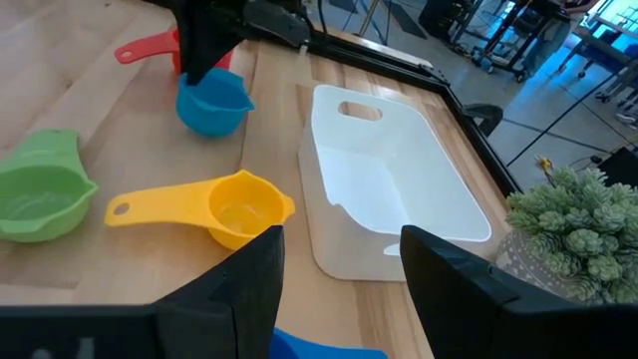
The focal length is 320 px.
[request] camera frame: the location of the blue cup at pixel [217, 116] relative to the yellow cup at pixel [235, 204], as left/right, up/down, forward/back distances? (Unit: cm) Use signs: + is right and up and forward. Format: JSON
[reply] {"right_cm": -2.6, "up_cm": 8.7, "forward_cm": 3.1}
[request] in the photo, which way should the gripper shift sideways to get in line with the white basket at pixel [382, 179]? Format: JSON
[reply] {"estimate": "right"}
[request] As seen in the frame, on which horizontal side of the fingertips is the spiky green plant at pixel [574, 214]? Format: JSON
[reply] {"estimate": "right"}
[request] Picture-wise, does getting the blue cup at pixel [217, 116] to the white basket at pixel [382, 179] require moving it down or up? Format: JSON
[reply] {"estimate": "down"}
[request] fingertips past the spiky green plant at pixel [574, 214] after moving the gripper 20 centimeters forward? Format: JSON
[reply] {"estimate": true}
